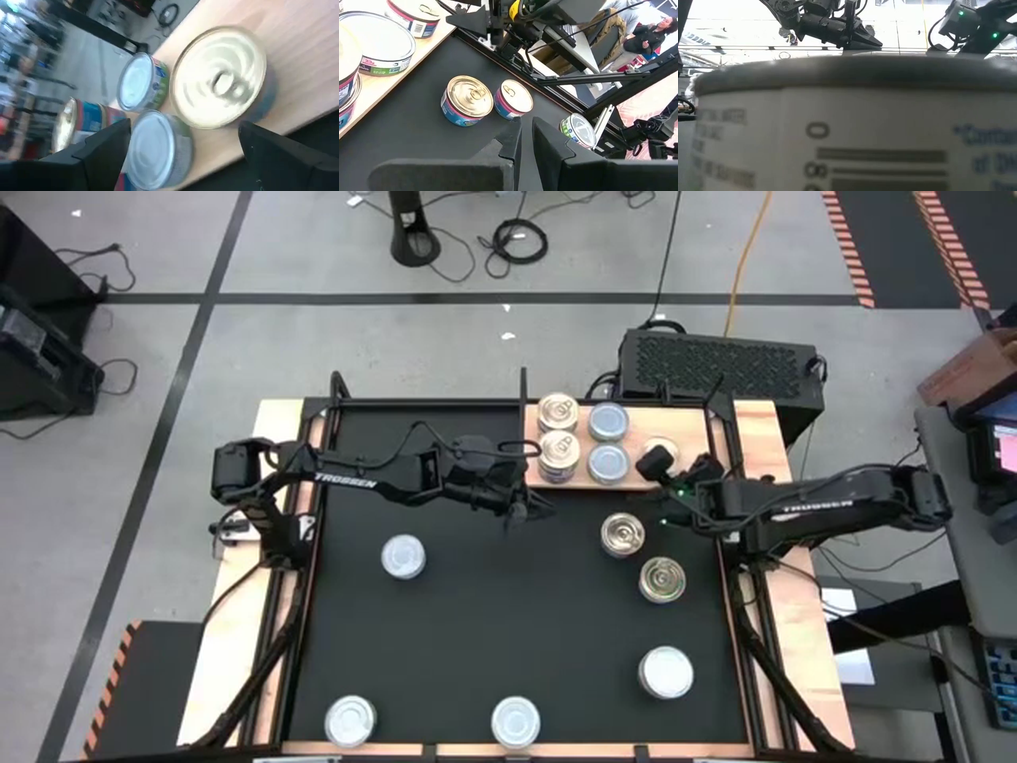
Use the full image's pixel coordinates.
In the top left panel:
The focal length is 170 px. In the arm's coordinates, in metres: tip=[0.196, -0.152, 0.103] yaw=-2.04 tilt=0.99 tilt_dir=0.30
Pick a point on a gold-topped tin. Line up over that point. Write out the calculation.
Gold-topped tin: pixel (221, 78)
Spot straight below the gripper: (214, 129)
Gap right in the picture ≈ 0.010 m
Gap up in the picture ≈ 0.039 m
Picture right, in the arm's axes = (cos(yaw), sin(yaw)) = (cos(-2.04), sin(-2.04)) = (-0.452, -0.892)
Picture up, in the arm's axes = (-sin(yaw), cos(yaw)) = (0.892, -0.452)
Move = gap right × picture right + gap up × picture up = 0.010 × (-0.452, -0.892) + 0.039 × (0.892, -0.452) = (0.030, -0.027) m
Target = tip + move = (0.196, -0.152) + (0.030, -0.027) = (0.226, -0.179) m
Length of the move = √(0.030² + (-0.027)²) = 0.040 m
Lined up before the move (within 0.02 m)? 0.040 ≥ 0.02, so no
